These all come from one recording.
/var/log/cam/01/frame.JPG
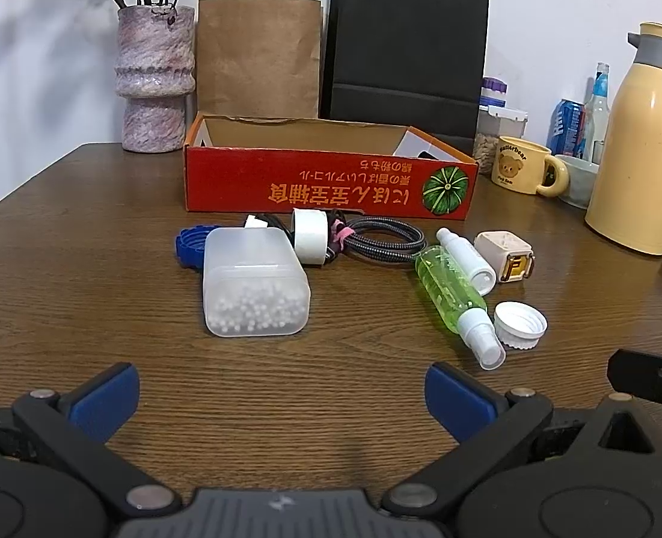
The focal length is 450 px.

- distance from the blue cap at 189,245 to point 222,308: 0.10 m
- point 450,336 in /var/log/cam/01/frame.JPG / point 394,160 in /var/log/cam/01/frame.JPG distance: 0.23 m
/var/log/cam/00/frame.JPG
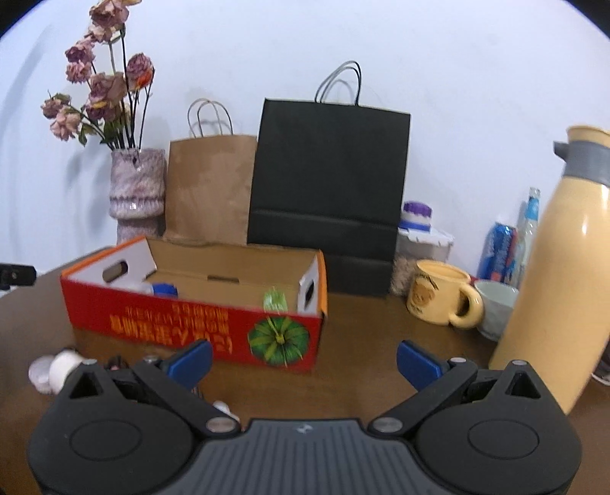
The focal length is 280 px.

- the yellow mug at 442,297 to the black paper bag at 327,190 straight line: 0.25 m
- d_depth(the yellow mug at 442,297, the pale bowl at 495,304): 0.05 m
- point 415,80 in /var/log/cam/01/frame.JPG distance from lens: 0.68 m
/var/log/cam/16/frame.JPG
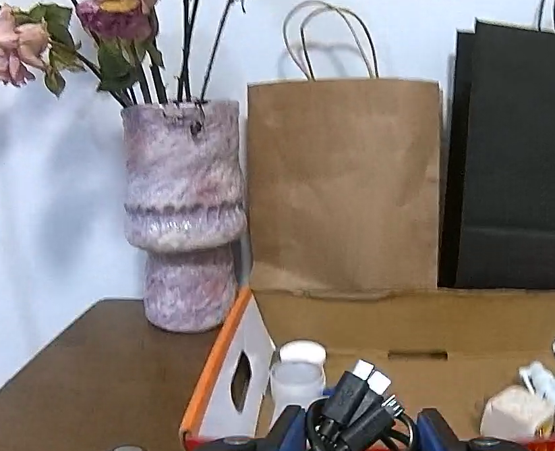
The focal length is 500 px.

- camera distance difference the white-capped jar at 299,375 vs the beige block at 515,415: 0.10 m
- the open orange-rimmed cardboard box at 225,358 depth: 0.35 m
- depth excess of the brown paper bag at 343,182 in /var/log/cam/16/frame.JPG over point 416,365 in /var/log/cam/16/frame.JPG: 0.07 m
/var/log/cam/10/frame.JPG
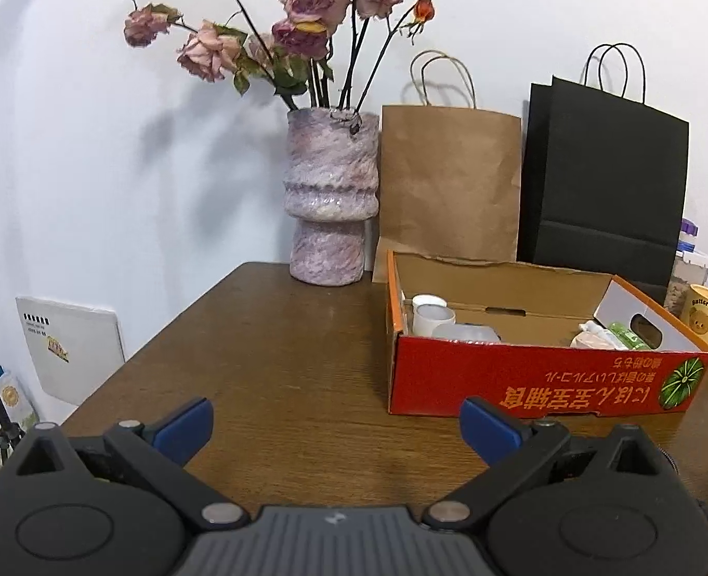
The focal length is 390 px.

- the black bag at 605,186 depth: 0.45 m
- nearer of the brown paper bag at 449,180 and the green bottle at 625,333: the green bottle
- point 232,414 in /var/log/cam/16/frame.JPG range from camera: 0.33 m
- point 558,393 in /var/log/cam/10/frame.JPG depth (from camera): 0.27 m
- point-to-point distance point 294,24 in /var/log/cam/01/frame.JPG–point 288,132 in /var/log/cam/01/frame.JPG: 0.19 m
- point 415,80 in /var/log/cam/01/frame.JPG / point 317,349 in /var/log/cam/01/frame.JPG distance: 0.56 m
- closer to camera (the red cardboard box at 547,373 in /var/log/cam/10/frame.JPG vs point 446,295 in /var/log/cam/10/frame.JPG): the red cardboard box at 547,373 in /var/log/cam/10/frame.JPG
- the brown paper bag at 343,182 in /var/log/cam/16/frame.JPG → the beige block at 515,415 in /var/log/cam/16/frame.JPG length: 0.30 m
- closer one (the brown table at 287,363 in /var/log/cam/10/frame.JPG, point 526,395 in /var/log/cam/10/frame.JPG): point 526,395 in /var/log/cam/10/frame.JPG
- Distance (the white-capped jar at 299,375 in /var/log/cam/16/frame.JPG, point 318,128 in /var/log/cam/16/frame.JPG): 0.26 m
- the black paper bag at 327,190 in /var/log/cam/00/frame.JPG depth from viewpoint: 0.46 m
